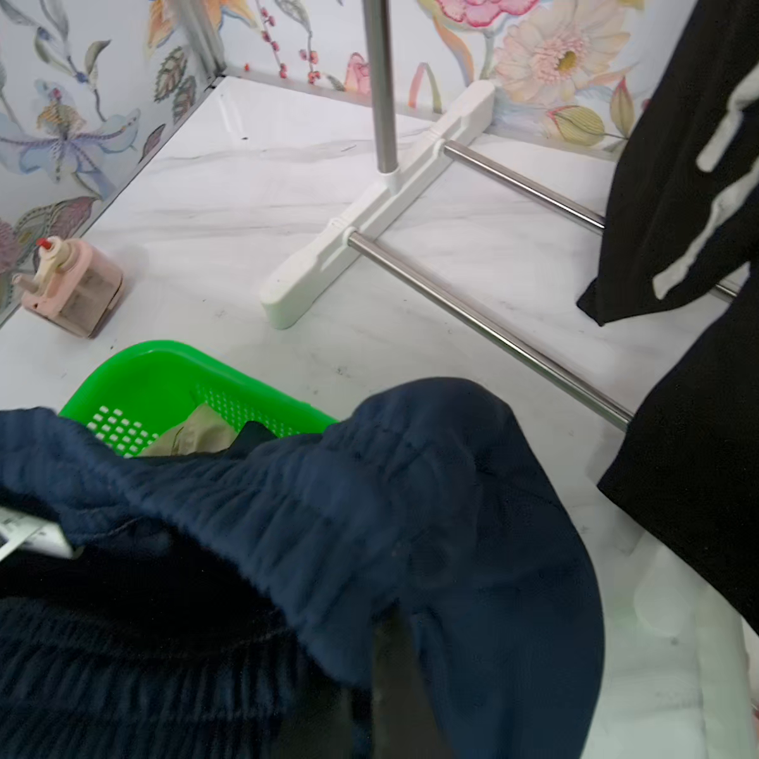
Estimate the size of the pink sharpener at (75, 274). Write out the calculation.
Physical span ≈ 8.3 cm
Opposite edges: (48, 319), (93, 247)
Apparent span = √((93 - 48)² + (319 - 247)²) = 85 px
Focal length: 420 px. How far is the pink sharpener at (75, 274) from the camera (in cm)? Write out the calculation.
Depth = focal length · physical span / apparent span = 420 · 8.3 / 85 = 41.0 cm
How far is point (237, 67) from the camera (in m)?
0.707
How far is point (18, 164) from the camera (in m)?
0.545
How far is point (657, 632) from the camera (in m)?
0.272
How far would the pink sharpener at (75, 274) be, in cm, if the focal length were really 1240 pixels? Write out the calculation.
Depth = focal length · physical span / apparent span = 1240 · 8.3 / 85 = 121.1 cm
